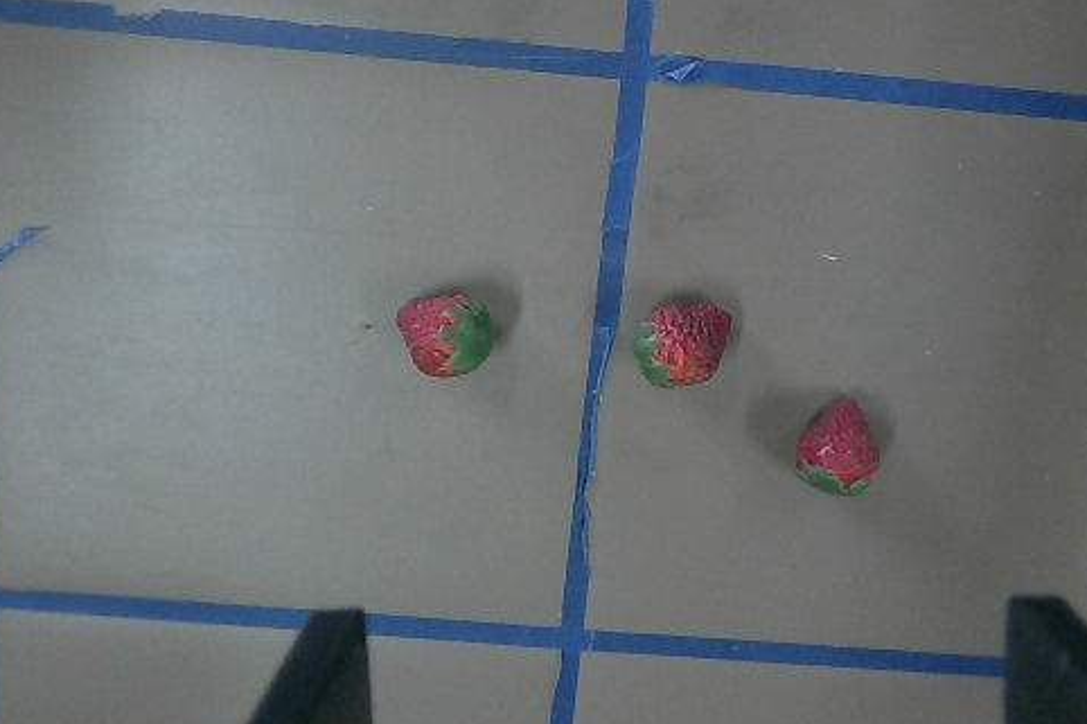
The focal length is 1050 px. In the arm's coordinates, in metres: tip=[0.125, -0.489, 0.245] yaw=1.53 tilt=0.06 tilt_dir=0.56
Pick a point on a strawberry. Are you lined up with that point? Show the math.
Strawberry: at (449, 325)
Spot straight below the gripper: (615, 300)
Gap right in the image ~ -0.061 m
Gap up in the image ~ -0.001 m
Image right, in the arm's axes = (cos(yaw), sin(yaw)) = (cos(1.53), sin(1.53)) = (0.041, 0.999)
Image up, in the arm's axes = (-sin(yaw), cos(yaw)) = (-0.999, 0.041)
Move = gap right * image right + gap up * image up = -0.061 * (0.041, 0.999) + (-0.001) * (-0.999, 0.041) = (-0.002, -0.061) m
Target = tip + move = (0.125, -0.489) + (-0.002, -0.061) = (0.123, -0.550) m
Length of the move = sqrt((-0.002)**2 + (-0.061)**2) = 0.061 m
Lined up (within 0.02 m)? 0.061 >= 0.02, so no
